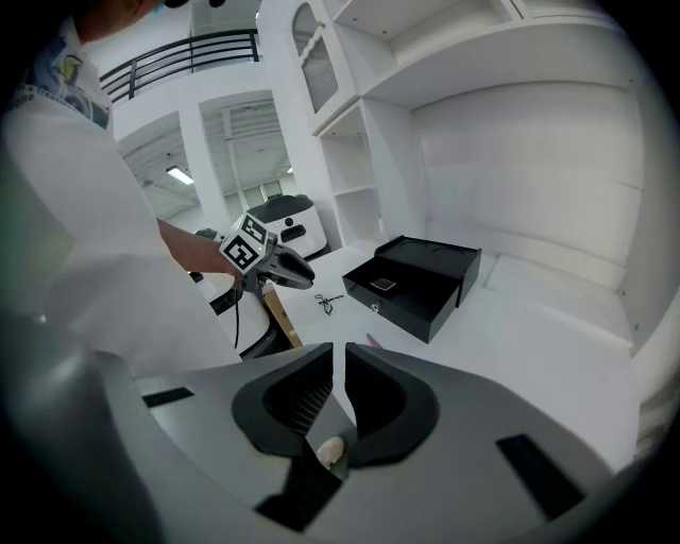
- est. distance the spot at pixel (253, 148) to the box @ (426, 278): 410.2 cm.
- nearest pick (the box @ (426, 278), the spot at pixel (436, 215)): The box @ (426, 278).
- the spot at pixel (471, 327) z distance from camera: 23.9 cm.
- nearer item, the spot at pixel (346, 252) vs the spot at pixel (476, 175): The spot at pixel (476, 175).
- sensor-to-spot at pixel (440, 154) distance: 42.8 cm.
- camera-to-spot at pixel (253, 148) distance: 273.1 cm.
